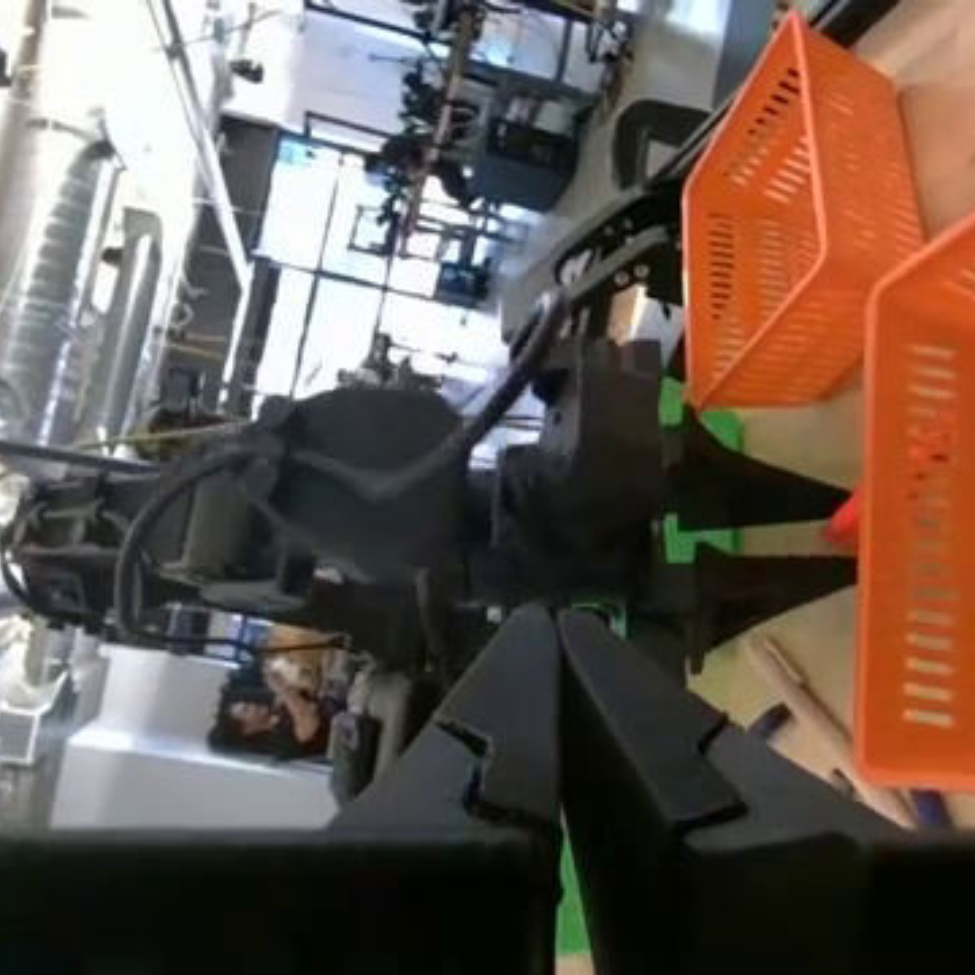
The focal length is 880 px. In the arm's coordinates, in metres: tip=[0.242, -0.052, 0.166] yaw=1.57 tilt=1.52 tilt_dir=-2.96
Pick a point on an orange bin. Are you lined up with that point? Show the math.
Orange bin: pixel (765, 239)
Spot straight below the gripper: right of the picture
Offset right in the picture ≈ -0.018 m
Offset up in the picture ≈ 0.379 m
Picture right, in the arm's axes = (cos(yaw), sin(yaw)) = (cos(1.57), sin(1.57)) = (0.001, 1.000)
Picture up, in the arm's axes = (-sin(yaw), cos(yaw)) = (-1.000, 0.001)
Move = offset right * picture right + offset up * picture up = -0.018 * (0.001, 1.000) + 0.379 * (-1.000, 0.001) = (-0.379, -0.018) m
Target = tip + move = (0.242, -0.052) + (-0.379, -0.018) = (-0.137, -0.070) m
Length of the move = sqrt((-0.379)^2 + (-0.018)^2) = 0.379 m
Lined up (within 0.02 m)? 0.379 >= 0.02, so no
